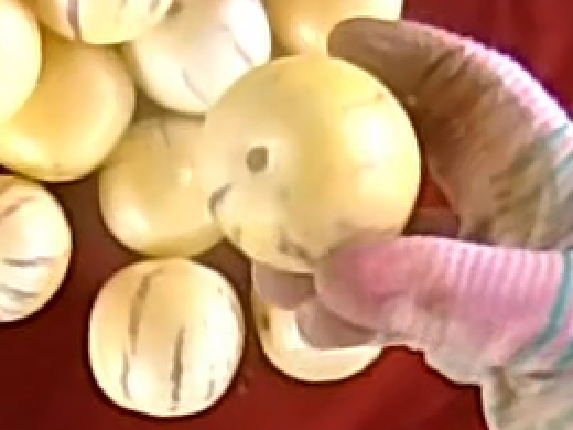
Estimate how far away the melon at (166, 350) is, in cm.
49.1
